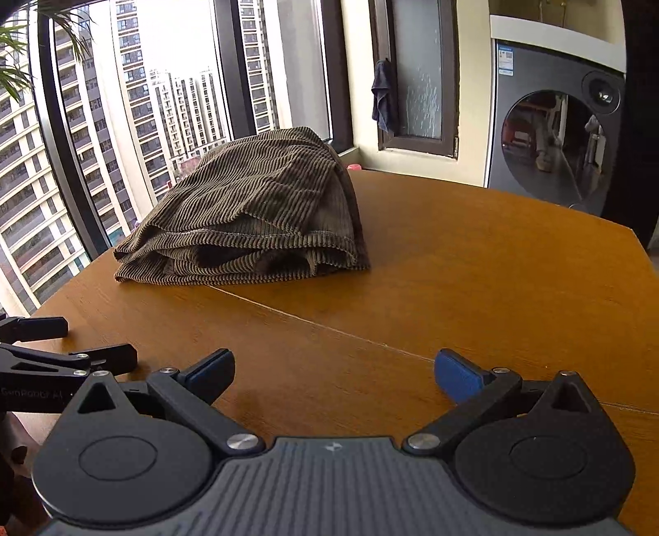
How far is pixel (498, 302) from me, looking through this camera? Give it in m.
I'd say 0.174 meters.

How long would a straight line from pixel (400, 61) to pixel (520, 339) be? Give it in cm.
Somewhere around 167.9 centimeters.

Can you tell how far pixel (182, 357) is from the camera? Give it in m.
Looks like 0.165 meters.

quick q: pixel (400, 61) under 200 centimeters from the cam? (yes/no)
yes

